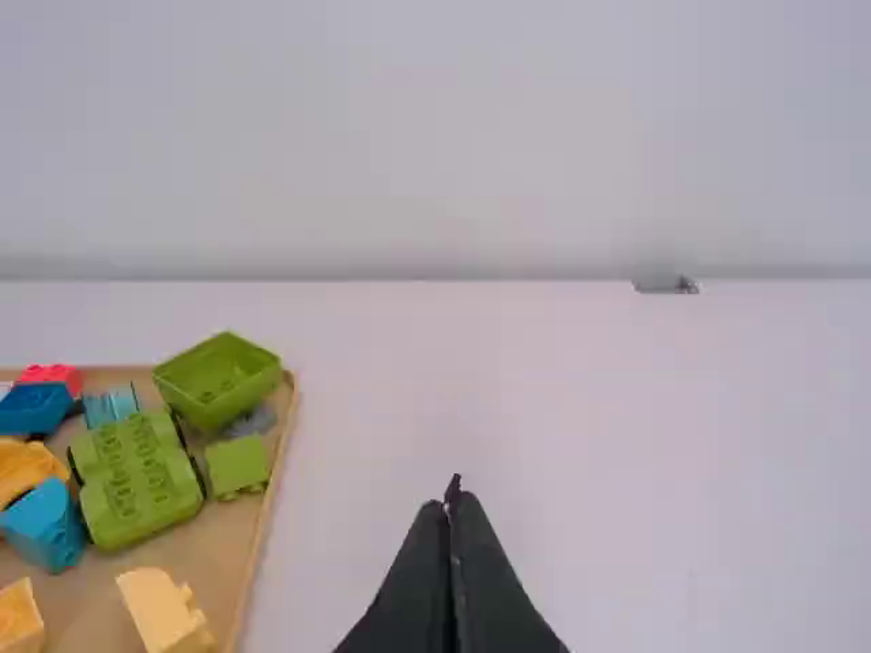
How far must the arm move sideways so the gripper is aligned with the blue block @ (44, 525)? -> Left: 20.5 cm
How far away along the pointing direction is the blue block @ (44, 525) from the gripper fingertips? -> 12.6 cm
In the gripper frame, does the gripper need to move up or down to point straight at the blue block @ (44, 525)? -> Down
